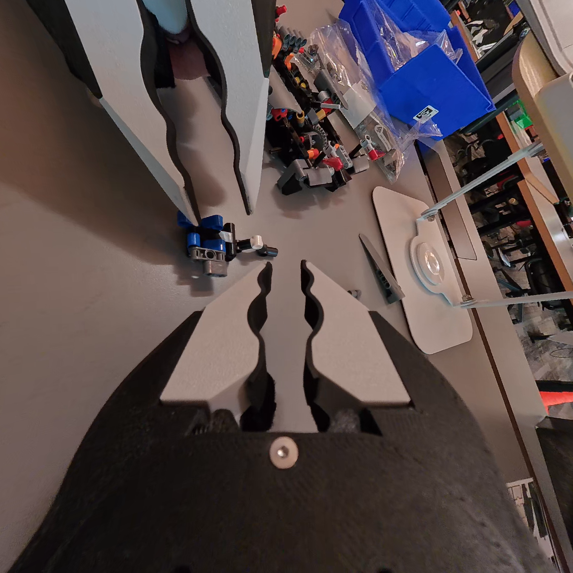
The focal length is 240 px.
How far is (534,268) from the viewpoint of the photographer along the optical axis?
2.46 m

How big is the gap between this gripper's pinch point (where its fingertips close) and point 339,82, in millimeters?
306

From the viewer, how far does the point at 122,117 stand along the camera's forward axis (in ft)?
0.35

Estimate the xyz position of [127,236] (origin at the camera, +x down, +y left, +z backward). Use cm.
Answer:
(-3.0, 9.6, -14.5)

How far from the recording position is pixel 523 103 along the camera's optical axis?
21.4 cm

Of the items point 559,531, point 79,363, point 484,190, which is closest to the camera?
point 79,363

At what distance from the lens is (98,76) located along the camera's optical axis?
0.326 feet

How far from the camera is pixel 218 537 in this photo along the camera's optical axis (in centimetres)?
3.9

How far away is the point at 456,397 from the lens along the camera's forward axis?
0.211ft

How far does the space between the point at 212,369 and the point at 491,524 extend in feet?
0.22

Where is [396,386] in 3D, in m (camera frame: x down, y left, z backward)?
(0.028, -0.031, -0.067)

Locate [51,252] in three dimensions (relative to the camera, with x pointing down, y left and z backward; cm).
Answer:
(-1.8, 12.1, -12.4)

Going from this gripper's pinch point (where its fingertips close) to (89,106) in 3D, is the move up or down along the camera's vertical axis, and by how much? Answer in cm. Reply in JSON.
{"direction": "up", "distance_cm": 10.0}

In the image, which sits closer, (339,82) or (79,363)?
(79,363)

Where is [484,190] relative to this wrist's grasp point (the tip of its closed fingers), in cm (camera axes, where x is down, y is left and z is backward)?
(-142.7, -297.0, -344.9)

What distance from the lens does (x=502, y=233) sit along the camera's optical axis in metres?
3.50

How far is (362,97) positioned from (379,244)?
0.21 meters

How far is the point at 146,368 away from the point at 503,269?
14.287 ft

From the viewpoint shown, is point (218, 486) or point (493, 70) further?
point (493, 70)

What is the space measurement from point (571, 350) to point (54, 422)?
5518mm

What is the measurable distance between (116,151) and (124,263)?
0.252 feet

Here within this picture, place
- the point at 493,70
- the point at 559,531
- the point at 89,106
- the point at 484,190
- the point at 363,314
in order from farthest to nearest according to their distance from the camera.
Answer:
the point at 484,190 → the point at 493,70 → the point at 559,531 → the point at 89,106 → the point at 363,314

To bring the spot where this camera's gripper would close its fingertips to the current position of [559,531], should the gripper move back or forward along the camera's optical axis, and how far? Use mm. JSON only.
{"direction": "forward", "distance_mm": 184}

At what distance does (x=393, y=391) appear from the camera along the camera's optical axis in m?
0.07

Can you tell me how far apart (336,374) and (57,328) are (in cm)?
13.5

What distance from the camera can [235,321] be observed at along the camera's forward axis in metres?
0.09

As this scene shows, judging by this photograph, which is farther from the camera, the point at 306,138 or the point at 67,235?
the point at 306,138
